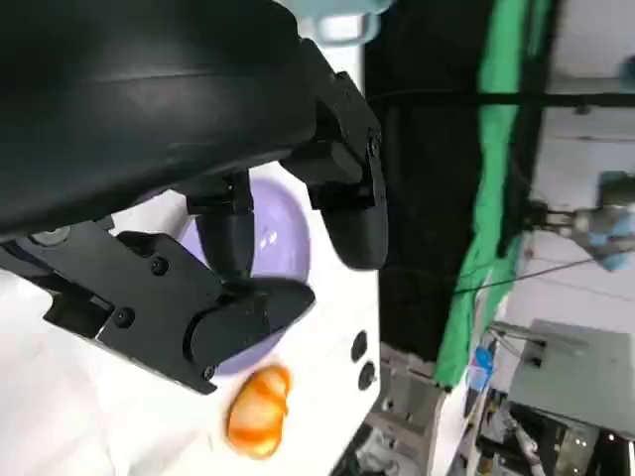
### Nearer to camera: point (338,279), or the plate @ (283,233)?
the plate @ (283,233)

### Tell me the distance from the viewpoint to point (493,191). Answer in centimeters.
93.7 centimeters or so.

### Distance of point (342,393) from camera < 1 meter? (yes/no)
Yes

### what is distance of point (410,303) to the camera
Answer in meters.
Estimated at 1.025 meters.

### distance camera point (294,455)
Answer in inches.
Point (294,455) sits about 21.9 inches away.

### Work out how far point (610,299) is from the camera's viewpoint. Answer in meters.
1.759 meters.

